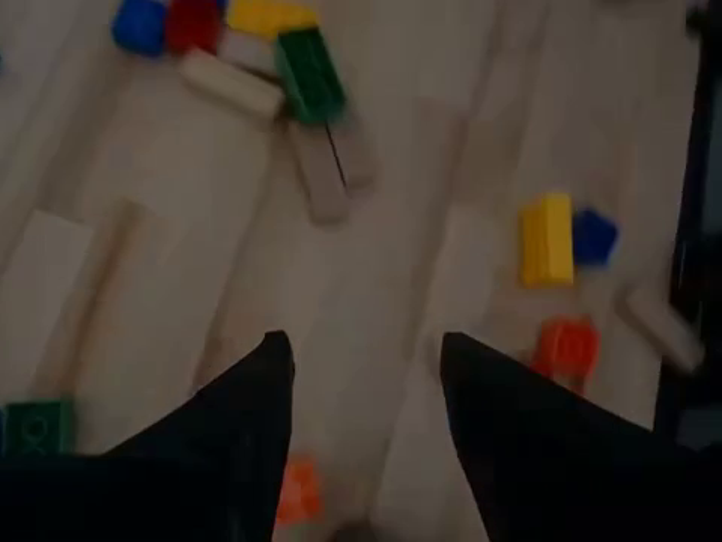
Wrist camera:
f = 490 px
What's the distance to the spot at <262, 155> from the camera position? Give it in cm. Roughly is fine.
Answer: That's 35 centimetres.
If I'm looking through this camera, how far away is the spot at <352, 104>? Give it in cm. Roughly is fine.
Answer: Depth: 37 centimetres.
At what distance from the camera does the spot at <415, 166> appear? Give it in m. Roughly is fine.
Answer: Somewhere near 0.38 metres.
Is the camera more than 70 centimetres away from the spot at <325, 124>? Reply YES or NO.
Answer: NO.
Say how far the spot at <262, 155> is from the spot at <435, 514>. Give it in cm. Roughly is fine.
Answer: It's about 28 centimetres.
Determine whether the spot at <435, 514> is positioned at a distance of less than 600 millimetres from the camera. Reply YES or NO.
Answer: YES.
